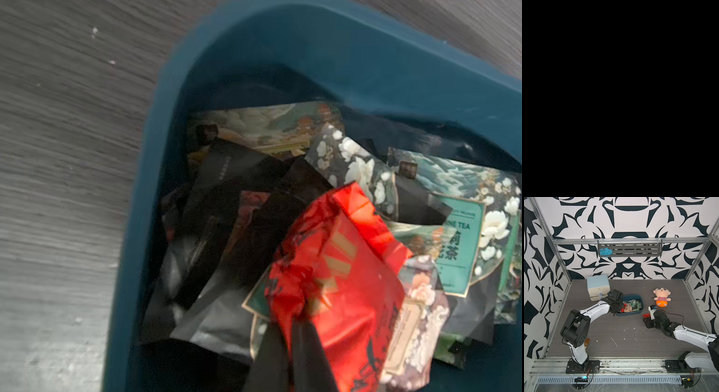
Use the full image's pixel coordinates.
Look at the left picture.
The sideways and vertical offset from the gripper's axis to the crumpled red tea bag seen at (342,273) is 18 mm right and 20 mm up.
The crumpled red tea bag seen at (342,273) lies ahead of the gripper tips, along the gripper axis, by 6 mm.
